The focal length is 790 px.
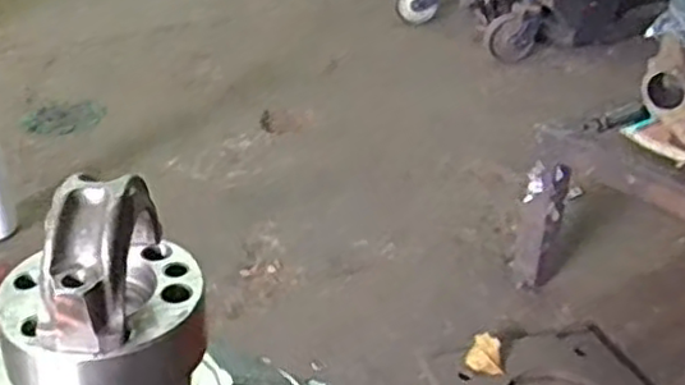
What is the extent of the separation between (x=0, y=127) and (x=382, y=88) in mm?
1013

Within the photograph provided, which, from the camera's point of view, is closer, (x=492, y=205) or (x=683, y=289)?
(x=683, y=289)

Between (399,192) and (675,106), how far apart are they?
2.096ft

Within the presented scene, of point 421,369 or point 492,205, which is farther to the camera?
point 492,205

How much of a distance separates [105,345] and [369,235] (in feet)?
4.52

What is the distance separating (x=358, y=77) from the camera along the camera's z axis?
7.463 ft

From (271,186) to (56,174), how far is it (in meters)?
0.52

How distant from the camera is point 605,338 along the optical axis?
1415mm

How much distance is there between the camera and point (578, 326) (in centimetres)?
143.9

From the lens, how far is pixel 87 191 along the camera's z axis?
272 mm

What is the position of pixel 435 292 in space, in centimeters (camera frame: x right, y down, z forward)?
(15.4, 17.4, 147.7)

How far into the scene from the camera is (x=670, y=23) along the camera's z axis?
47.80 inches

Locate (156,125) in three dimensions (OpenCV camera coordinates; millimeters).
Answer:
(-490, -174, 2032)

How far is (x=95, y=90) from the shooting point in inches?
87.35

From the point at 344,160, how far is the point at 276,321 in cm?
52.5

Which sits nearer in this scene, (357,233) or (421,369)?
(421,369)

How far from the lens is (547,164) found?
1.41m

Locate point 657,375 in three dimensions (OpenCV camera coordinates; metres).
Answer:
(0.478, 0.282, 1.375)

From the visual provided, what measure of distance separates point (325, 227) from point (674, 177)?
65.0cm

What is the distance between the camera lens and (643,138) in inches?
52.27

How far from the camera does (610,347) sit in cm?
139.8
